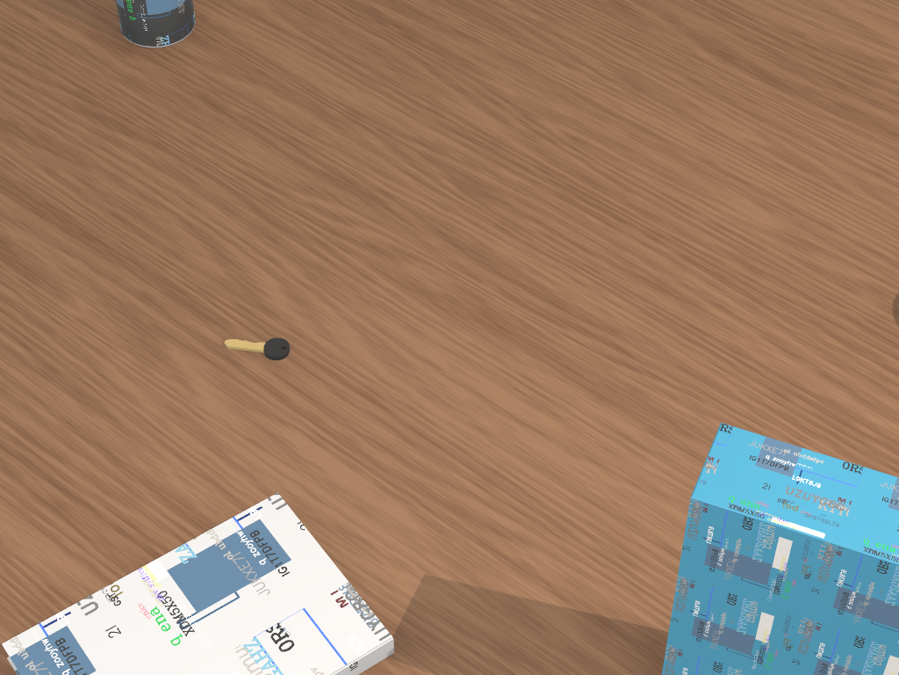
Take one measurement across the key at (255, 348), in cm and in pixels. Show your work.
True size ≈ 4.5 cm
Edges: (228, 348), (289, 348)
Apparent size = 289 - 228 = 61 px
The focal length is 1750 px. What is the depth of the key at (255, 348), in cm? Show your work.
Distance = focal length * true size / apparent size = 1750 * 4.5 / 61 = 129.1 cm
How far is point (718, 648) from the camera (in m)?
1.03
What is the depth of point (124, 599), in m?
1.14
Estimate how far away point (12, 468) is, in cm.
123.1
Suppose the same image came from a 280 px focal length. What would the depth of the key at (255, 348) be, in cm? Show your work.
Distance = focal length * true size / apparent size = 280 * 4.5 / 61 = 20.7 cm
